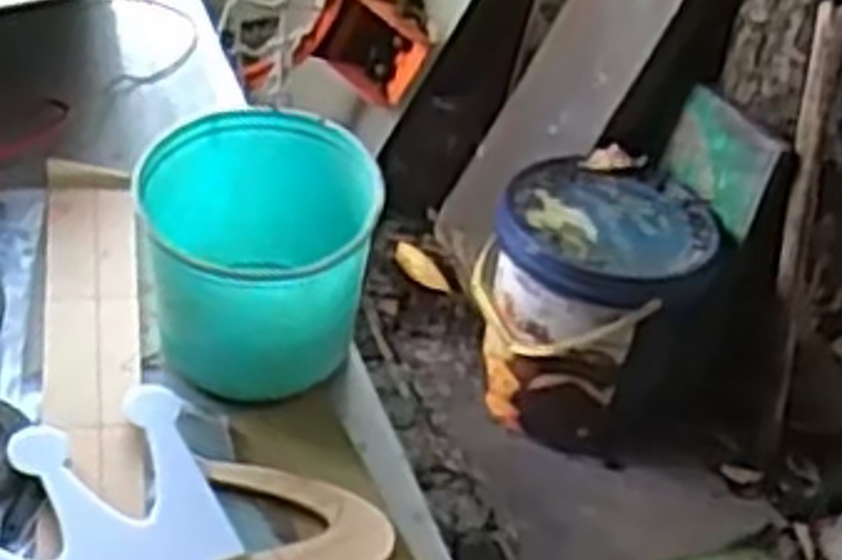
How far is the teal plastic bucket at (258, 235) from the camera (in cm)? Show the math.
Edge pixels: (252, 106), (252, 402)
Actual size ≈ 15.7 cm
Apparent size = 402 − 106 = 296 px
Focal length ≈ 1440 px
Distance = focal length × actual size ÷ apparent size = 1440 × 15.7 ÷ 296 = 76.4 cm
